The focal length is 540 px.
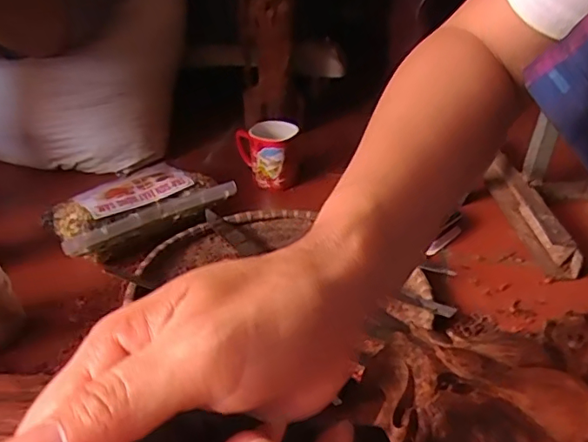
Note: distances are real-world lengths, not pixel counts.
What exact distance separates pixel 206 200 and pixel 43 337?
0.268 meters

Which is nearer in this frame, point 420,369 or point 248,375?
point 248,375

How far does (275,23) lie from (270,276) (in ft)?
2.643

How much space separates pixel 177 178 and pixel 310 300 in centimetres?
61.6

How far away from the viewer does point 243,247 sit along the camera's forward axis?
70.1 cm

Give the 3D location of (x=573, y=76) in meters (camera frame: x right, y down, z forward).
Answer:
(0.134, -0.070, 0.259)

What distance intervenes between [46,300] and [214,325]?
0.546m

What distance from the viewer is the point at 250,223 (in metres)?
0.749

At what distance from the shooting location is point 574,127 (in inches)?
10.49

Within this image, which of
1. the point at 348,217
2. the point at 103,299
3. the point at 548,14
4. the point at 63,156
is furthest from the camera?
the point at 63,156

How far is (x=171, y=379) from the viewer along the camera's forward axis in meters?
0.144

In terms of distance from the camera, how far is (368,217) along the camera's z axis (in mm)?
205

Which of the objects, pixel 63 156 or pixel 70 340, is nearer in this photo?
pixel 70 340

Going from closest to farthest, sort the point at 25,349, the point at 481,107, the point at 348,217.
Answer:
the point at 348,217 → the point at 481,107 → the point at 25,349

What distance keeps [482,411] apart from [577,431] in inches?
1.74

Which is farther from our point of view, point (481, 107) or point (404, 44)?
point (404, 44)

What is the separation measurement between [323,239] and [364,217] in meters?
0.020

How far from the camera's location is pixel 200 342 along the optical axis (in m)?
0.147

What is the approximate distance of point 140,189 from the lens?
2.400 ft

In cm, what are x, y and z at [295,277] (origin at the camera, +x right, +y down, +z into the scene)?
(0.0, 1.8, 17.2)

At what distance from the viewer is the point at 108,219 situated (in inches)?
26.89

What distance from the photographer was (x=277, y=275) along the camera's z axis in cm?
17.3

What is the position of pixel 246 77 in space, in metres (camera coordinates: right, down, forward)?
(-0.093, -0.284, 1.063)
